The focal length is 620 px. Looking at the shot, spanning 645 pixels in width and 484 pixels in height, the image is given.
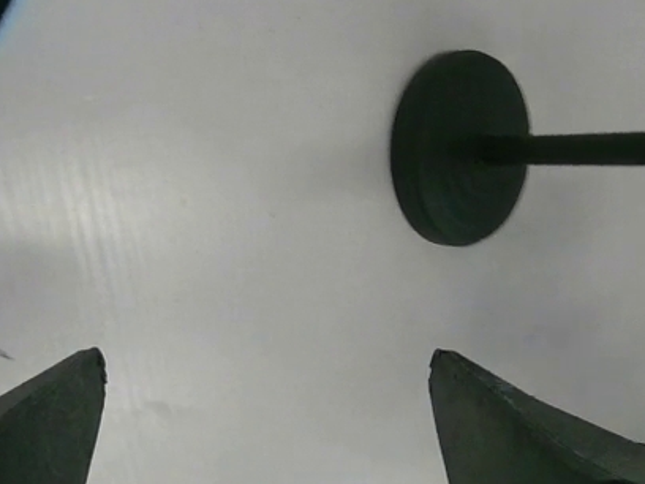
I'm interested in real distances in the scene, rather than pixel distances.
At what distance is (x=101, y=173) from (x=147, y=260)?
0.04 metres

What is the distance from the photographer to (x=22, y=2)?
0.719ft

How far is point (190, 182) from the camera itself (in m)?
0.27

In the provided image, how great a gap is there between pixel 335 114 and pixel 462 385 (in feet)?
0.70

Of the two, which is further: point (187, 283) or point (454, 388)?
point (187, 283)

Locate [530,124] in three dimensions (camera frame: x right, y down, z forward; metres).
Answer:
(0.126, -0.071, 0.396)

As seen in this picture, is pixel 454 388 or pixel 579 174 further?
pixel 579 174

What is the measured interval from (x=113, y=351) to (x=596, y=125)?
0.39 meters

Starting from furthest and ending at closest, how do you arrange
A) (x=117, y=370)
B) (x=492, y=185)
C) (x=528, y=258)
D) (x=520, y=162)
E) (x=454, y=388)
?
(x=528, y=258) > (x=492, y=185) > (x=520, y=162) > (x=117, y=370) > (x=454, y=388)

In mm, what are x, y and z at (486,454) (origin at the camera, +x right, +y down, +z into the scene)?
(30, 39, 112)

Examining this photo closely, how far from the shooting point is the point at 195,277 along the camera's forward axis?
0.27 m

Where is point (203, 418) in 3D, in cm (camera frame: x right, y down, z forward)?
(-5.6, 8.3, 28.2)

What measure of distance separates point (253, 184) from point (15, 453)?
0.674 feet

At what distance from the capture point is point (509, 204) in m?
0.39

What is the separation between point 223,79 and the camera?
275 mm

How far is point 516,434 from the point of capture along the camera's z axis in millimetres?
98

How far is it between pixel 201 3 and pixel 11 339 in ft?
0.52

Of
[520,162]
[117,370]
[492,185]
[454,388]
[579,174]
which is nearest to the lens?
[454,388]

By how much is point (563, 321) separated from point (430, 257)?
16.7cm

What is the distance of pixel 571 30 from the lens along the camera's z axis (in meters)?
0.45

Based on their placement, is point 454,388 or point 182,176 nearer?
point 454,388

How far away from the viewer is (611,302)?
0.53 metres

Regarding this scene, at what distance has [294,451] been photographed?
32.0 cm
